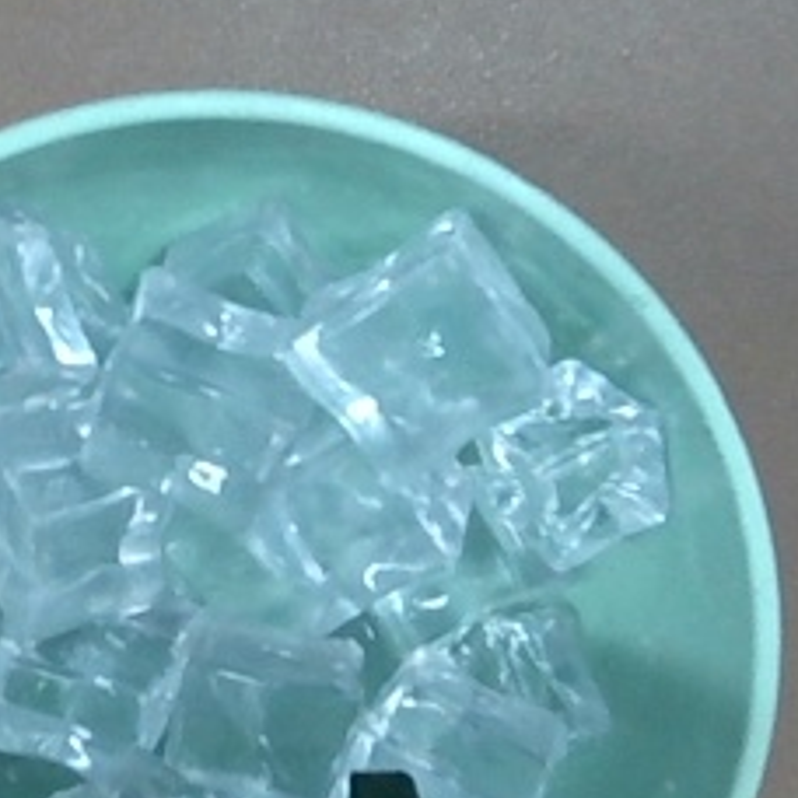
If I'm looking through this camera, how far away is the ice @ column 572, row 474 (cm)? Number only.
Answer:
17
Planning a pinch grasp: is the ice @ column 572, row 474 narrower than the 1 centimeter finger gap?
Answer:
no
